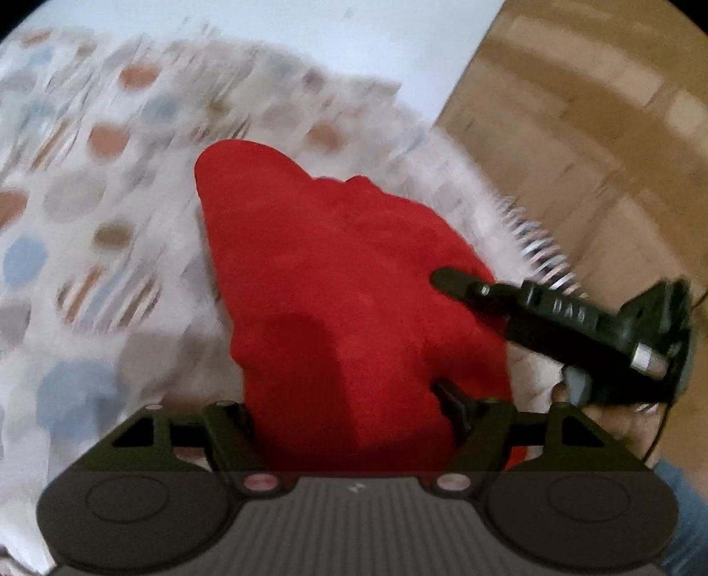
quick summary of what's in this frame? A gripper is at a piece of red cloth above a white surface patterned with spots and stripes, with a hand holding a black device on the right and wood-look planks behind.
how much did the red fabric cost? The photo doesn't show what the red fabric cost, so I can't tell.
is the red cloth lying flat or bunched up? bunched up
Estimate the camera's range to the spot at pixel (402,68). roughly 1.145 m
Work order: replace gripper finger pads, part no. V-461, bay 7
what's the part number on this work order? The part number is V-461.
